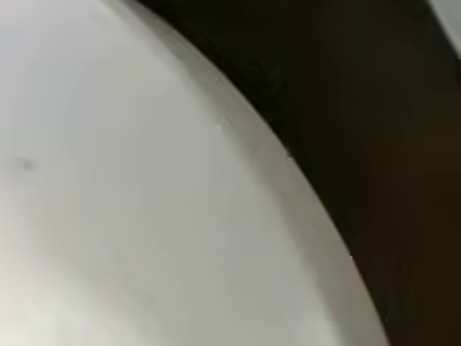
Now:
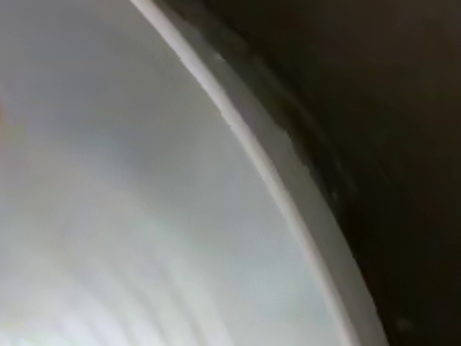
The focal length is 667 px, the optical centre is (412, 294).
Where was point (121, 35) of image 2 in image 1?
out of view
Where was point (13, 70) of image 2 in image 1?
out of view
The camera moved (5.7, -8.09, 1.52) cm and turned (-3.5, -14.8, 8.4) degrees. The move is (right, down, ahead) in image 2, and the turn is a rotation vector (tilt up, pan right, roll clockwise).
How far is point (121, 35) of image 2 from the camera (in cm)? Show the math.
Match in image 1: out of view, so can't triangulate
Depth ≈ 9.6 cm
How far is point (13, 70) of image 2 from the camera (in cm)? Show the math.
Match in image 1: out of view, so can't triangulate
Depth ≈ 10.7 cm
